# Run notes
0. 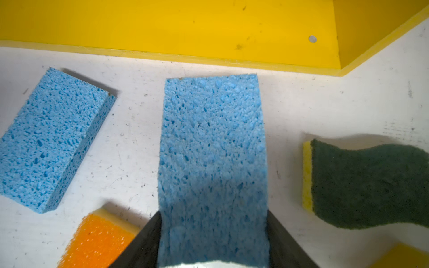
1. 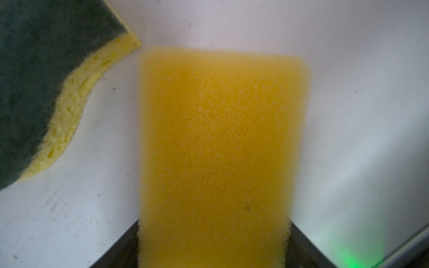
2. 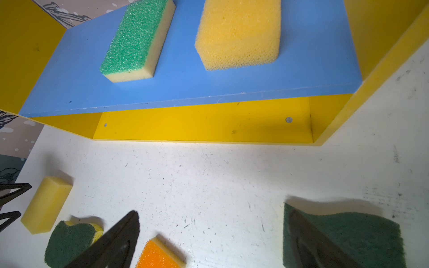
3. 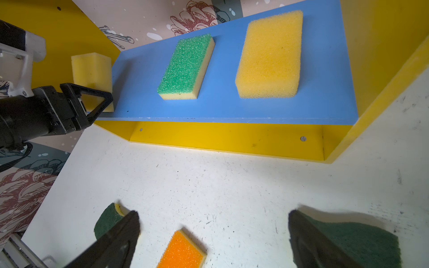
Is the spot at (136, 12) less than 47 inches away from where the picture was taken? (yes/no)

Yes.

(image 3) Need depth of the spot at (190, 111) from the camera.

8.9 inches.

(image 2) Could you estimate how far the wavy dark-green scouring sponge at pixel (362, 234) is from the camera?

6.4 inches.

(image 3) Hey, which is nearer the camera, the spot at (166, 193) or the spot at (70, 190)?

The spot at (166, 193).

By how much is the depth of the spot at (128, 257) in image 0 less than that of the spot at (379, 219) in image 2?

4.0 inches.

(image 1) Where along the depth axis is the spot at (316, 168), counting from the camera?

3.6 inches.

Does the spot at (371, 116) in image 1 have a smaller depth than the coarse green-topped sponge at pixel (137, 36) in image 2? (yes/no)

Yes.

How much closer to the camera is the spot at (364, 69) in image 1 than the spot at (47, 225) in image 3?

14.4 inches.

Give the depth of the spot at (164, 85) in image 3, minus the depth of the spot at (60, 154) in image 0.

3.9 inches.

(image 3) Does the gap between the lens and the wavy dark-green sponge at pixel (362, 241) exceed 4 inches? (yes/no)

Yes.

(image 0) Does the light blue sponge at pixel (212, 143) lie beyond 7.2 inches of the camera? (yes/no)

No.

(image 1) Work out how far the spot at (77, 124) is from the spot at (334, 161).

6.0 inches.

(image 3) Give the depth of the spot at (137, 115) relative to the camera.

10.7 inches.

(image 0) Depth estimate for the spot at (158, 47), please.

6.9 inches.

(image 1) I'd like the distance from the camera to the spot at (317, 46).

3.2 inches.

